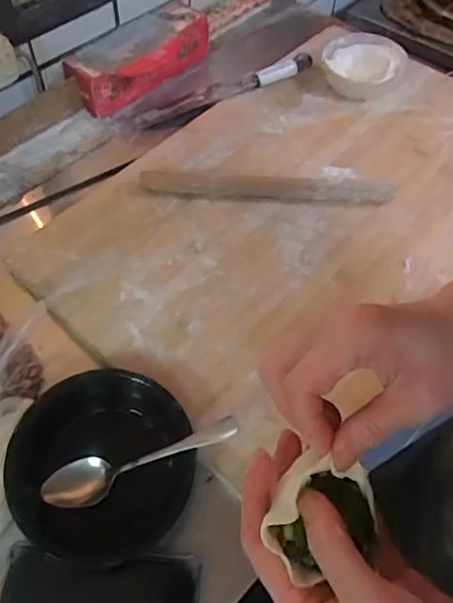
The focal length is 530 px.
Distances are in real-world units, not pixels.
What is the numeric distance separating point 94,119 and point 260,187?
28.4 centimetres

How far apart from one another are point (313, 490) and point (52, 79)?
0.683m

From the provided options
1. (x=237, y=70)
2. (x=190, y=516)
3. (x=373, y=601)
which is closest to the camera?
(x=373, y=601)

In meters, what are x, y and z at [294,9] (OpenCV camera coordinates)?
(0.118, -0.509, 0.905)

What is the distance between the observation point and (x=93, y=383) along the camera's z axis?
51.4cm

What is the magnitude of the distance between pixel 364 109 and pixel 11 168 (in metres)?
0.507

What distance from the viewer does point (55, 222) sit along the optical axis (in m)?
0.641

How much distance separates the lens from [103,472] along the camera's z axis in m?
0.503

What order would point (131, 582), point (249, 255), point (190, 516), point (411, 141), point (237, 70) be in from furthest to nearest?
point (237, 70)
point (411, 141)
point (249, 255)
point (190, 516)
point (131, 582)

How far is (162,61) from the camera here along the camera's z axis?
74.3 cm

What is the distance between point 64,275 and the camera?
1.997 ft

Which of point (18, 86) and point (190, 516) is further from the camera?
point (18, 86)

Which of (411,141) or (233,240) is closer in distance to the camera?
(233,240)

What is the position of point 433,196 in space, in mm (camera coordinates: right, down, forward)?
(261, -135, 689)

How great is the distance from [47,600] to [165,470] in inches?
5.81

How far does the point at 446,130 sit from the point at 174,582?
66.2 cm

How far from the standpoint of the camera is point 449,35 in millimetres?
987

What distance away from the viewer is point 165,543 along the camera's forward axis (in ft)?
1.672

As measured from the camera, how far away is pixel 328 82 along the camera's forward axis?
769 millimetres

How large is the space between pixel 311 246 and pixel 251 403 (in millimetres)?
209

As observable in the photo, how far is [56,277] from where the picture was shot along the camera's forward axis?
60.5cm

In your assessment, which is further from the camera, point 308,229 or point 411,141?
point 411,141

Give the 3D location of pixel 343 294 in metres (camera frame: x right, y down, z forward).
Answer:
(0.131, -0.009, 0.616)
